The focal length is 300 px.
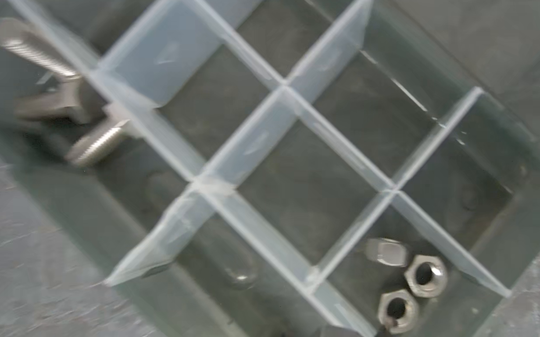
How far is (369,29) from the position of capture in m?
0.18

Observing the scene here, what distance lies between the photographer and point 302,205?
0.653 ft

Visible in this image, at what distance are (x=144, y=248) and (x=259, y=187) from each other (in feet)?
0.25

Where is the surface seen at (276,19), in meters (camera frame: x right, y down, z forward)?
(0.007, -0.098, 0.219)

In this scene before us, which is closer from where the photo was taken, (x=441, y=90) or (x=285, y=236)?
(x=441, y=90)

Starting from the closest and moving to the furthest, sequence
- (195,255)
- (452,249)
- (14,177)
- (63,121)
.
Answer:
(452,249) < (14,177) < (195,255) < (63,121)

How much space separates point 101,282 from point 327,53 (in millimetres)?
201

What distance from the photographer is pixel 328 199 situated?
0.20m

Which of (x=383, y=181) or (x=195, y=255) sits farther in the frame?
(x=195, y=255)

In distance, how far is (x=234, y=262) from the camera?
20.3cm

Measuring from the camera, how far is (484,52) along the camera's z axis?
18.9cm

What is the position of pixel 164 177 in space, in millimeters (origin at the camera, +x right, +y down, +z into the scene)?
(-68, 7, 219)

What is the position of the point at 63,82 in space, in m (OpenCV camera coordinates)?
(-0.122, -0.048, 0.213)

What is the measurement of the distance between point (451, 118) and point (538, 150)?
55 mm

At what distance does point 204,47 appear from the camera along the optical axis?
0.21 metres

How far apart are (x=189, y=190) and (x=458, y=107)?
0.462 ft

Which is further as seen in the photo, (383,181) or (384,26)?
(384,26)

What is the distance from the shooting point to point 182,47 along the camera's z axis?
0.20 metres

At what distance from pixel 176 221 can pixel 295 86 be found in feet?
0.30

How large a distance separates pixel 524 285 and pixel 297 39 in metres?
0.22

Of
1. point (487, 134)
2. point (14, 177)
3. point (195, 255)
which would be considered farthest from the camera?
point (195, 255)

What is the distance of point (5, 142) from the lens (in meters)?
0.19

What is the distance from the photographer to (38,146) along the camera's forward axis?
0.690 feet
